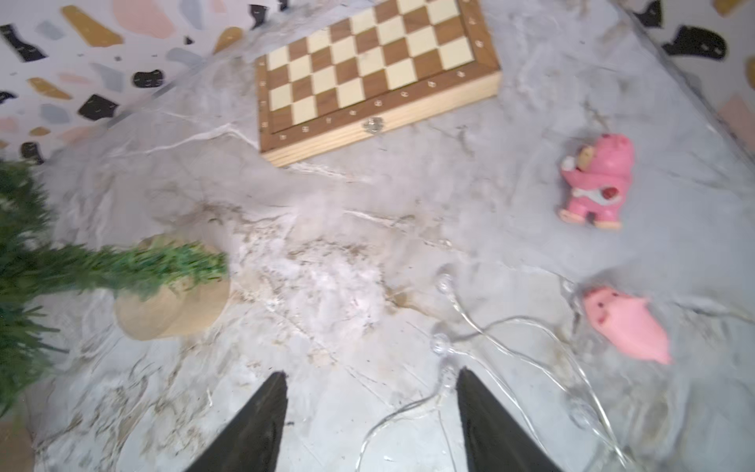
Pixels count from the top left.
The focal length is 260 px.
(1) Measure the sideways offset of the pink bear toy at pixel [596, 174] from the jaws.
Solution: right by 0.162 meters
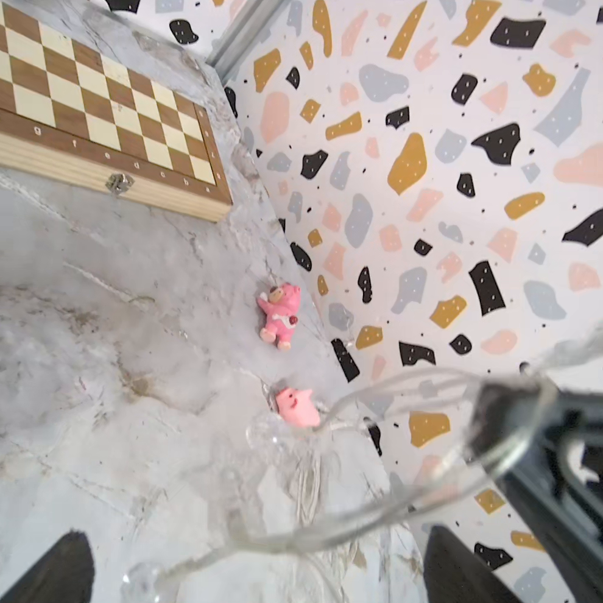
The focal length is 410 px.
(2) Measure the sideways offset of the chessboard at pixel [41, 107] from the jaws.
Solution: left by 0.156 meters
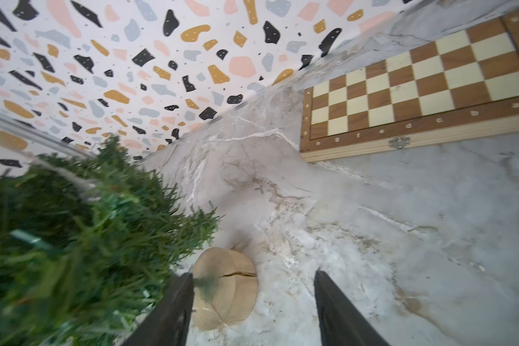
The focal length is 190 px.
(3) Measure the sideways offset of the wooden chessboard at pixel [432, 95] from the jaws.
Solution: right by 0.198 meters
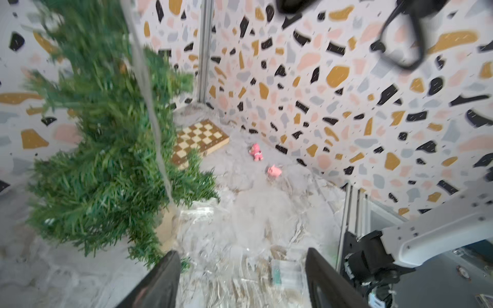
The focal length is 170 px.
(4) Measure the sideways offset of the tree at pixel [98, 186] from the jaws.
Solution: left by 0.168 meters
